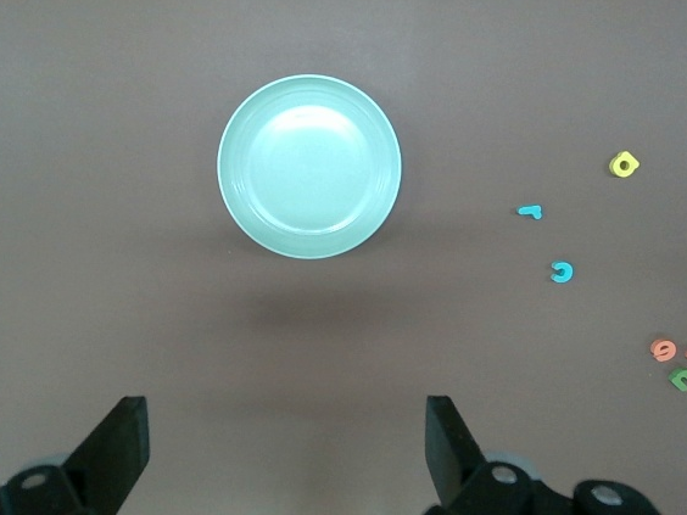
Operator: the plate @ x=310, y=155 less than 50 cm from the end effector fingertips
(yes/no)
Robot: yes
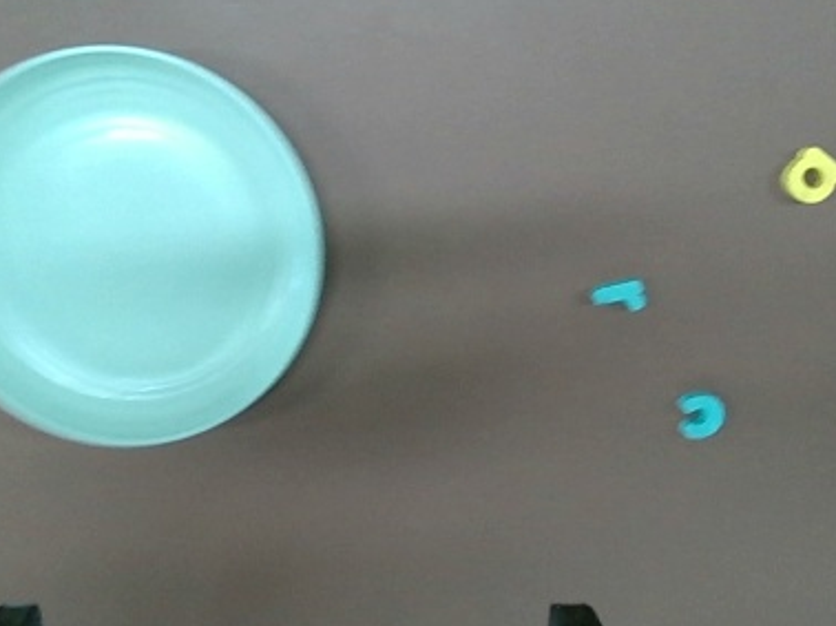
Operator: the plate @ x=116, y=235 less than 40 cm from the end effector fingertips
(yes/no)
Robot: yes
